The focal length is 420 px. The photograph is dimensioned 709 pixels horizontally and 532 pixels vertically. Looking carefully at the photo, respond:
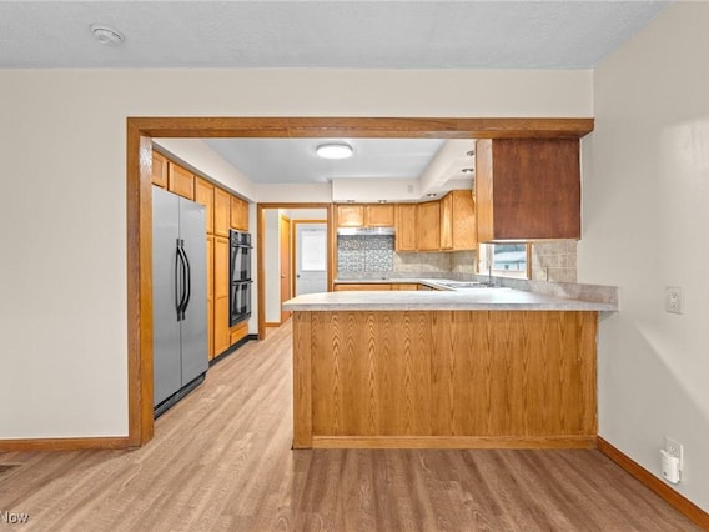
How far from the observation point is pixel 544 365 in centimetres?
255

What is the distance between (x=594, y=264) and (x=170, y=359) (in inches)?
120

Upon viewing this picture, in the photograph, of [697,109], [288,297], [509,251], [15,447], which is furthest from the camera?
[288,297]

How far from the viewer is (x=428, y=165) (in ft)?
16.2

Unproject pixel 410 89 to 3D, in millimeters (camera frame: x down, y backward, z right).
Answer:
(-1074, -2553, 340)

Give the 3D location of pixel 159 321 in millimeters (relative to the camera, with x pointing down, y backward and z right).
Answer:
(407, -3094, -1429)

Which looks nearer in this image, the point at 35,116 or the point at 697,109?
the point at 697,109

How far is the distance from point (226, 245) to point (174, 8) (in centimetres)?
337

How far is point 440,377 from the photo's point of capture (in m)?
2.57

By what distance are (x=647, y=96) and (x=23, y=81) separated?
351 cm

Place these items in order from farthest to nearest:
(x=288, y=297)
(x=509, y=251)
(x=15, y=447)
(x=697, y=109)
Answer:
(x=288, y=297)
(x=509, y=251)
(x=15, y=447)
(x=697, y=109)

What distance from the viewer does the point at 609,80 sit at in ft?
7.84

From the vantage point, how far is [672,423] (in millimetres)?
1931

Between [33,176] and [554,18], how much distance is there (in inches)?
119

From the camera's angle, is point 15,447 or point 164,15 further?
point 15,447

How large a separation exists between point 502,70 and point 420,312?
156 cm

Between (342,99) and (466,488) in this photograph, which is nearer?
(466,488)

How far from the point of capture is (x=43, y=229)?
100 inches

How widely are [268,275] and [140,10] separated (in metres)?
5.36

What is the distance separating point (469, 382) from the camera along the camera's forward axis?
2.57 meters

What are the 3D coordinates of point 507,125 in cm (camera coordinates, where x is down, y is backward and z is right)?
(-85, -253, 93)

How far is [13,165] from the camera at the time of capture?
2.55 m

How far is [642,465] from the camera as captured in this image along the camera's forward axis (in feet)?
6.99
